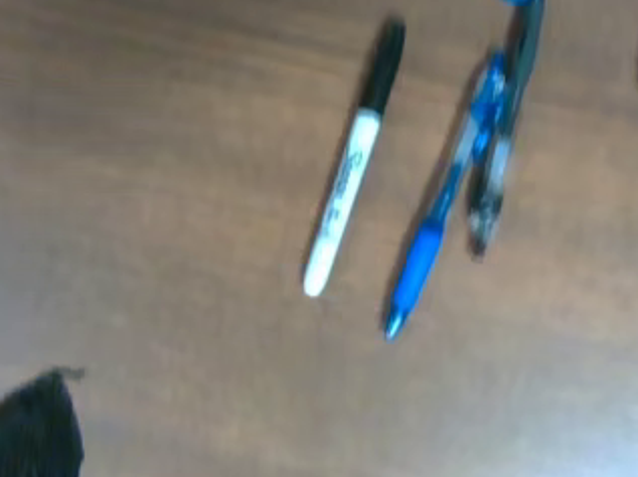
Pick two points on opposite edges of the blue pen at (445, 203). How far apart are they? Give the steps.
True size ~ 14.2 cm
Endpoints: (391, 338), (503, 60)
Size in the image = sqrt((503 - 391)**2 + (338 - 60)**2) = 300 px
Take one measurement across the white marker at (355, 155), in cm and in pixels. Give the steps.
True size ~ 14.0 cm
Endpoints: (310, 296), (400, 21)
Size in the image = sqrt((400 - 310)**2 + (296 - 21)**2) = 289 px
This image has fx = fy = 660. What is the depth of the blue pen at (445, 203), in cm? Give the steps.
Distance = focal length * true size / size in the image = 660 * 14.2 / 300 = 31.2 cm
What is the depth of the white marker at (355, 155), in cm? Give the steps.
Distance = focal length * true size / size in the image = 660 * 14.0 / 289 = 32.0 cm
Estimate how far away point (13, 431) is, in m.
0.077
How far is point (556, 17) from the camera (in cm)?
32.8
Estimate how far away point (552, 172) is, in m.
0.314
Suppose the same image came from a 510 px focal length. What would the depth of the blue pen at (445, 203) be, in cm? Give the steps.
Distance = focal length * true size / size in the image = 510 * 14.2 / 300 = 24.1 cm
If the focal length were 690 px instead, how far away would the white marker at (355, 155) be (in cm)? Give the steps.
Distance = focal length * true size / size in the image = 690 * 14.0 / 289 = 33.4 cm
